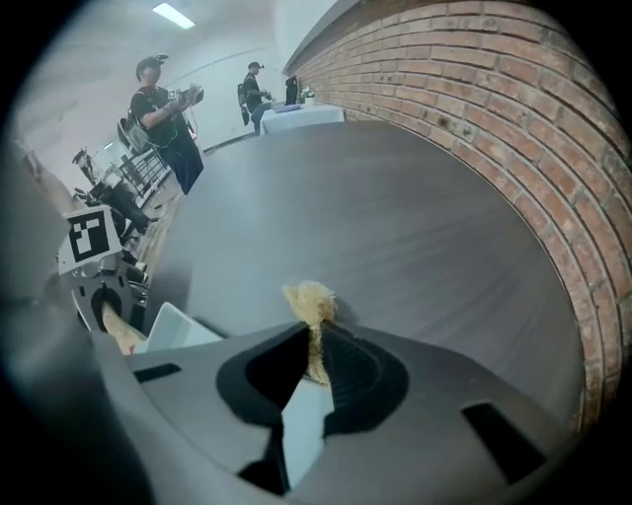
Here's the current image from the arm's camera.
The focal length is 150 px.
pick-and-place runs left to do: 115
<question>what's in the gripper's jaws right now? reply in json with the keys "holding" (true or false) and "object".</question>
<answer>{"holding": true, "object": "tan fibrous item"}</answer>
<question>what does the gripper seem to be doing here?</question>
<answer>it seems to be picking up or moving a tan, fibrous item at the table.</answer>
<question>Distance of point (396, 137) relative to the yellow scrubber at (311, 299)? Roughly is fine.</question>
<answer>~583 millimeters</answer>
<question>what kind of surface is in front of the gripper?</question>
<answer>a dark grey tabletop by a brick wall</answer>
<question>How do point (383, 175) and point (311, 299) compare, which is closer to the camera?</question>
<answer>Point (311, 299)</answer>
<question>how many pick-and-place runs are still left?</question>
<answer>115 runs</answer>
